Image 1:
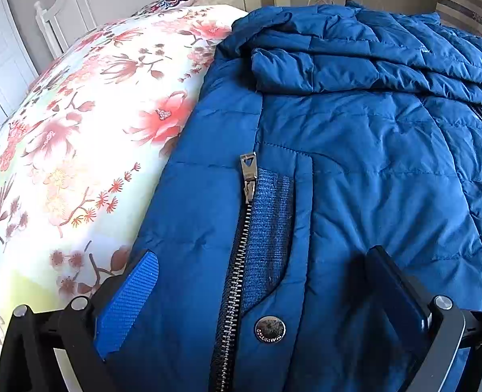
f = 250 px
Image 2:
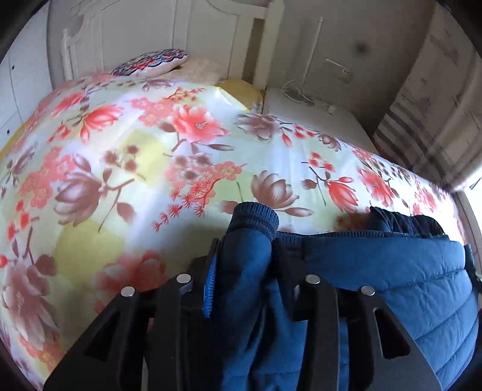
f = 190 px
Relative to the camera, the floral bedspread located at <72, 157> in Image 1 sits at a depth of 17.3 cm.
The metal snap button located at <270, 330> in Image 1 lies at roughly 9.0 cm from the camera.
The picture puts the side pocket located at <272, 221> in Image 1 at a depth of 11.9 cm.
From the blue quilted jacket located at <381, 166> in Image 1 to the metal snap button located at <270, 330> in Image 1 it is 9.9 cm.
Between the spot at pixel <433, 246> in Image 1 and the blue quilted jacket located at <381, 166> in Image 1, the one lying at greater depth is the blue quilted jacket located at <381, 166> in Image 1.
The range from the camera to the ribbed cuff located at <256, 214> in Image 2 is 11.9 cm.
